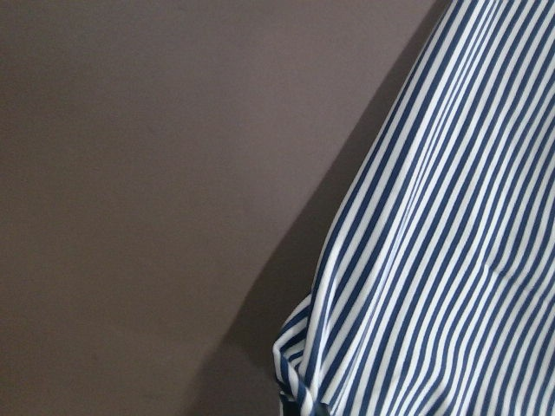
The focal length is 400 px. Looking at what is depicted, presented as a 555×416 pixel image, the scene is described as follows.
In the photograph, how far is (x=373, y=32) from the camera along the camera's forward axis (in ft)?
0.701

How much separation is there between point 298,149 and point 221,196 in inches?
1.80

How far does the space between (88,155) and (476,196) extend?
199mm

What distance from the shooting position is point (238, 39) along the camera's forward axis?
0.687 feet

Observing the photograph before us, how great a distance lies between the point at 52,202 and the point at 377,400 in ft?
0.595

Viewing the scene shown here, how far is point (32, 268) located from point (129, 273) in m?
0.046

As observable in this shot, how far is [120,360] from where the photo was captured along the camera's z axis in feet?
0.628

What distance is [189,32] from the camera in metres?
0.208

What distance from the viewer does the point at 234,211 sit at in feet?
0.660

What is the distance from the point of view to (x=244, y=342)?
196 millimetres

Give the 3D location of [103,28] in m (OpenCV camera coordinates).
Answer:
(-0.089, -0.093, 0.206)

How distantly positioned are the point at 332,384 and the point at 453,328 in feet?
0.224

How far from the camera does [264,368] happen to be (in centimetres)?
19.5

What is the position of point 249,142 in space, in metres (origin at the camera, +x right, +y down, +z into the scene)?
(-0.015, -0.034, 0.205)

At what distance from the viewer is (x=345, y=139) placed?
0.207m

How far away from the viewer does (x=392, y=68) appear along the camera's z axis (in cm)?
21.2

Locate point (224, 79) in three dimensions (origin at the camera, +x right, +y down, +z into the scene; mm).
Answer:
(-28, -67, 207)

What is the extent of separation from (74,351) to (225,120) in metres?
0.133
